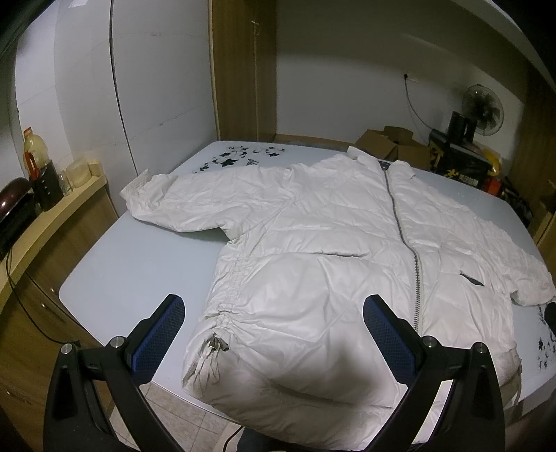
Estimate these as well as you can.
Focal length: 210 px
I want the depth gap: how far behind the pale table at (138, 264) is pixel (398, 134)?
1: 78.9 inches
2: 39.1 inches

2

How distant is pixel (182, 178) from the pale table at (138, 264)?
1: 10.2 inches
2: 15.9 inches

1

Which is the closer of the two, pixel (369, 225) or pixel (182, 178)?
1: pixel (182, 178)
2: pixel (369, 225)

2

